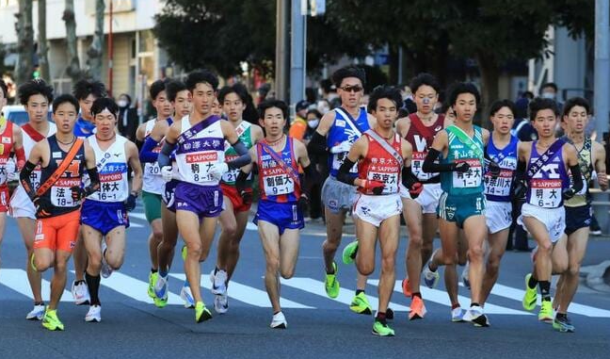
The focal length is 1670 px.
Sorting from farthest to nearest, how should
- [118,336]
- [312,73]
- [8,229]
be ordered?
[312,73], [8,229], [118,336]

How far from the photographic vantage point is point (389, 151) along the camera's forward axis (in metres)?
12.5

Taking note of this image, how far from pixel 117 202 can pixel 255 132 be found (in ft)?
5.45

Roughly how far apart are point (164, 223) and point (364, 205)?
2.06 metres

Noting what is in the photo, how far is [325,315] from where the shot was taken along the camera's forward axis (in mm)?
13998

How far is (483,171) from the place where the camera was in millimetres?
13004

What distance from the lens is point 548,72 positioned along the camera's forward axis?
4896 centimetres

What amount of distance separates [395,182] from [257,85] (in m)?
45.9

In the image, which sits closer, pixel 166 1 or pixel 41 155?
pixel 41 155

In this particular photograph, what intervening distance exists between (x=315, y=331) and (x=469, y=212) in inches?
59.8

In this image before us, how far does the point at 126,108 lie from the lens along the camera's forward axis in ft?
90.7

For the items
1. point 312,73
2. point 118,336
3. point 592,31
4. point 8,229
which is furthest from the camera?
point 312,73

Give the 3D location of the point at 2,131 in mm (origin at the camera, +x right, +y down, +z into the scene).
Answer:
(-2308, -366, 12714)

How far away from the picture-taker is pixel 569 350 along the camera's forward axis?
11887mm

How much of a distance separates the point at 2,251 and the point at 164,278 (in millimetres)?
6275

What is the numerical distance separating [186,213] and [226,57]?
121 ft

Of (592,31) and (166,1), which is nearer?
(592,31)

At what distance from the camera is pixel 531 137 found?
70.2 feet

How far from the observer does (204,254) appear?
13160 mm

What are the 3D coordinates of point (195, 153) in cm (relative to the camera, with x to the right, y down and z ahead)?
(-84, -20, 1282)

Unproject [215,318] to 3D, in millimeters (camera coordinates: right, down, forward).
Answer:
(-712, 1104, 13232)

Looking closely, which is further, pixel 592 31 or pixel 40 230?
pixel 592 31

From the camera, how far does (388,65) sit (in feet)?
177
